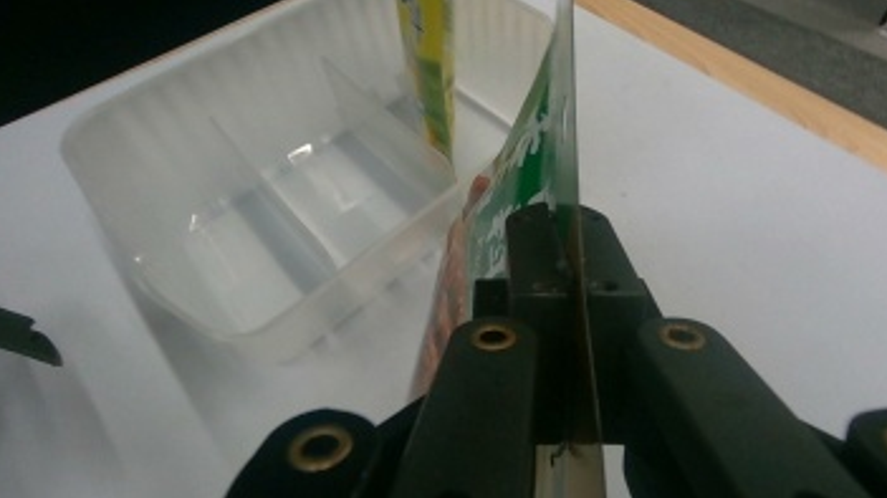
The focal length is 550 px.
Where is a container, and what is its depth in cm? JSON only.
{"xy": [271, 193], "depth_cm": 34.1}
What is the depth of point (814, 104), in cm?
41.1
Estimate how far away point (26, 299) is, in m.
0.32
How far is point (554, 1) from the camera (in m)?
0.48
